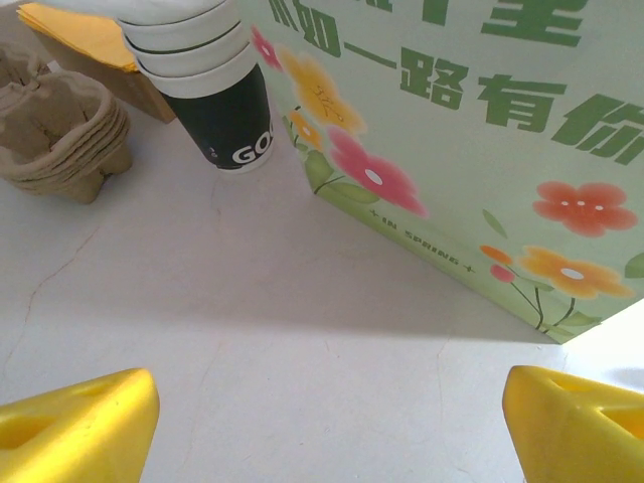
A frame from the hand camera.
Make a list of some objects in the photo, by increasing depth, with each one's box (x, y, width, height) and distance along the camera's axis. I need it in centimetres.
1. green floral paper bag: [238, 0, 406, 342]; 13.1 cm
2. black and white paper cup: [118, 0, 121, 53]; 23.1 cm
3. black and white paper cup: [124, 23, 126, 54]; 24.5 cm
4. black and white paper cup: [138, 44, 136, 129]; 28.3 cm
5. brown cardboard cup carrier: [0, 71, 132, 132]; 30.2 cm
6. cardboard box: [0, 2, 175, 121]; 37.6 cm
7. yellow envelope: [18, 3, 119, 69]; 38.7 cm

